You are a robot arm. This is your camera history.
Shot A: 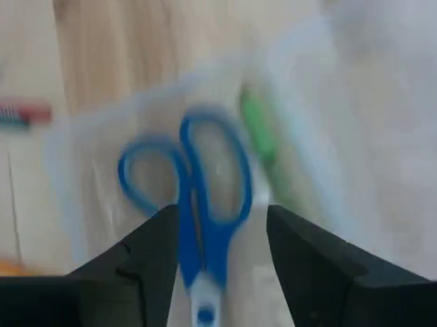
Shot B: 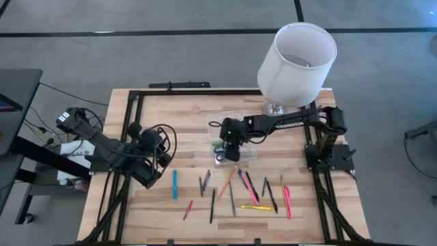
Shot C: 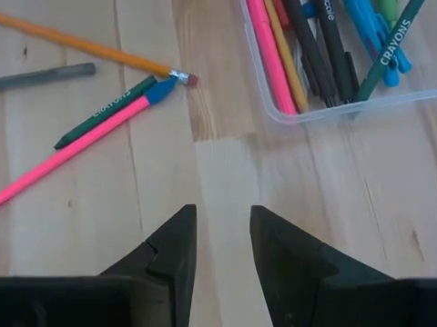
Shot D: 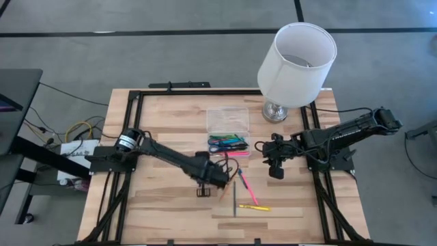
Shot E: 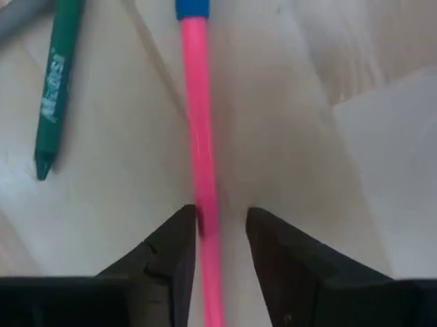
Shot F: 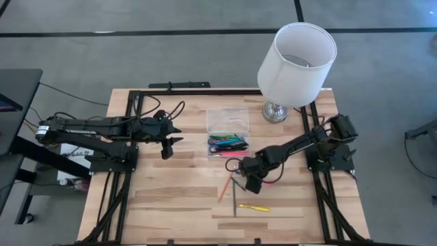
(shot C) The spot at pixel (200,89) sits 21.7 cm from the camera.
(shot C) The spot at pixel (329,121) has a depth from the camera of 21.3 cm.
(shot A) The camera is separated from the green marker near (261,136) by 18.1 cm.
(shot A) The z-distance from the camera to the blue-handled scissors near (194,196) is 17.6 cm.
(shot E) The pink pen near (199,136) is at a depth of 9.9 cm.
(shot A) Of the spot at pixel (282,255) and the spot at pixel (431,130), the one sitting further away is the spot at pixel (431,130).
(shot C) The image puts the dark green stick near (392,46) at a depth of 19.9 cm.
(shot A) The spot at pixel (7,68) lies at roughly 18.9 cm from the camera.
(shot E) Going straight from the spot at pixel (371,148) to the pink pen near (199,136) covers 5.7 cm.
